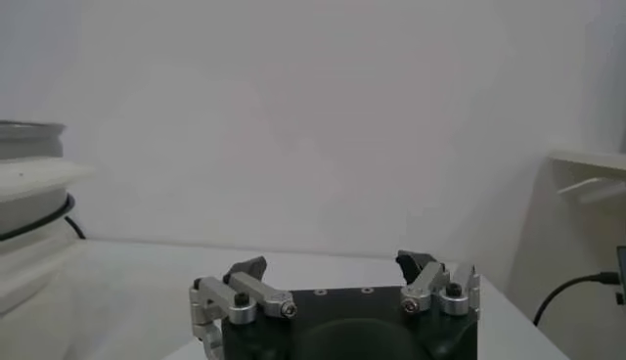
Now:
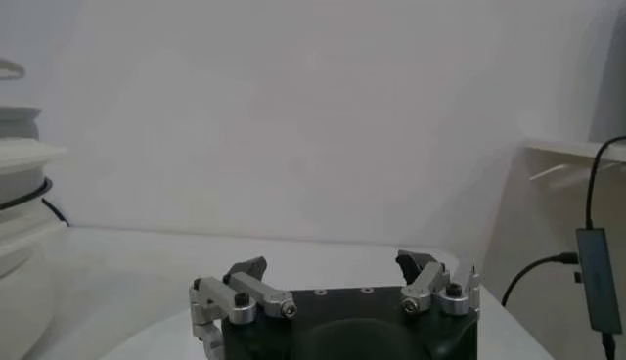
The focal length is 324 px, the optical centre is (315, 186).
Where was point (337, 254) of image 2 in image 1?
[358, 272]
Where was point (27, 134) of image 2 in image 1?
[52, 153]
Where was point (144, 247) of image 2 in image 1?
[161, 264]
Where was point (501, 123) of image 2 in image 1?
[527, 135]
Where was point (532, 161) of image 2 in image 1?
[560, 174]
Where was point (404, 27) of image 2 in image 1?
[425, 39]
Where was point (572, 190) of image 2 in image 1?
[607, 204]
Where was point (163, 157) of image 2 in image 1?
[181, 171]
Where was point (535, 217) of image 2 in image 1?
[566, 233]
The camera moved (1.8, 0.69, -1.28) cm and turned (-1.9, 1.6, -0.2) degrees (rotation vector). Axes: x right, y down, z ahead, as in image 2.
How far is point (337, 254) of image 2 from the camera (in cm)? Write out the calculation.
In image 1: (358, 272)
Lens distortion: small
Without the rotation = (358, 272) rotated by (1.9, -1.6, 0.2) degrees = (348, 260)
Shift in x = 348 - 337 = 11 px
Pixels from centre = 348 - 315 = 33 px
Depth = (focal length · move right - pixels from centre · move ahead) / shift = (324 · 1.8 - 33 · (-1.28)) / 11 = (583.2 - (-42.24)) / 11 = 625.44 / 11 = 56.9 cm
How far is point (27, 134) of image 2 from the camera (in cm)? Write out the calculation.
In image 1: (52, 153)
Lens distortion: small
Without the rotation = (52, 153) rotated by (1.9, -1.6, 0.2) degrees = (36, 140)
Shift in x = 36 - 27 = 9 px, too small to triangulate
Depth ≈ 27.5 cm
